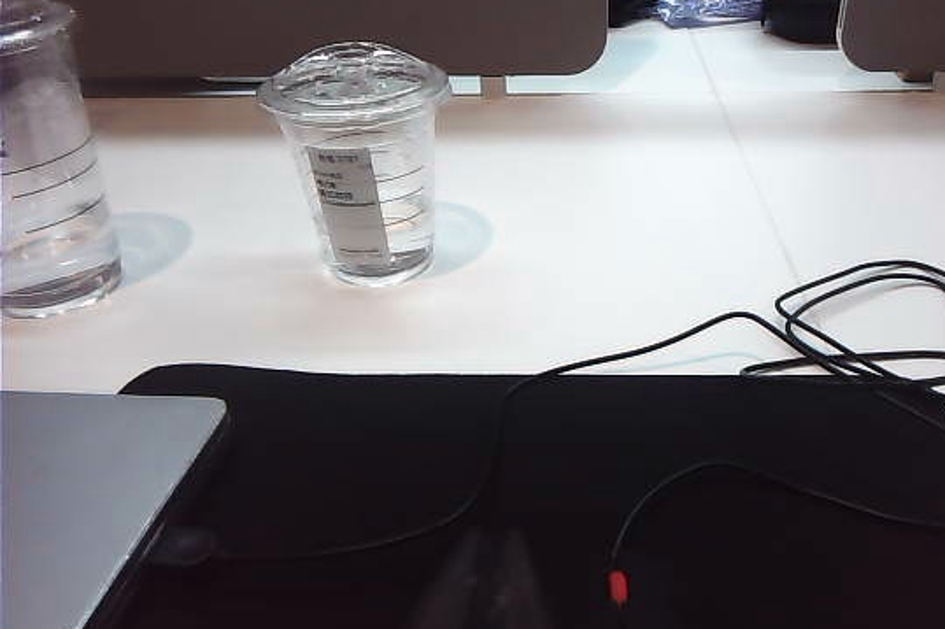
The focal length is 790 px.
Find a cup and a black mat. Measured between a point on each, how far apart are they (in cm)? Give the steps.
Cup: at (44, 174), depth: about 39.0 cm
Black mat: at (702, 542), depth: about 27.9 cm
Difference across the image: about 33.3 cm
Depth difference = 39.0 - 27.9 = 11.1 cm
Total distance = sqrt(difference across the image^2 + depth difference^2) = sqrt(33.3^2 + 11.1^2) = 35.1 cm
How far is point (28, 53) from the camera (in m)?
0.36
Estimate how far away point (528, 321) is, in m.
0.41
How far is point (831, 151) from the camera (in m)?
0.60
